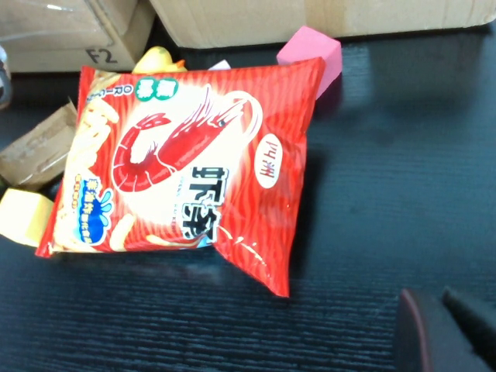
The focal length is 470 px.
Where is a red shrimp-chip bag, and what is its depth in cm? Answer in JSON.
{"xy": [184, 159], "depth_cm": 31.0}
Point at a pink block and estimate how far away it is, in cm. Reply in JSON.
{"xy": [308, 44], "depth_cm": 37.5}
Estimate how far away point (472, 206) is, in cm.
32.3
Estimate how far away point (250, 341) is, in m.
0.320
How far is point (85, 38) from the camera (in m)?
0.405
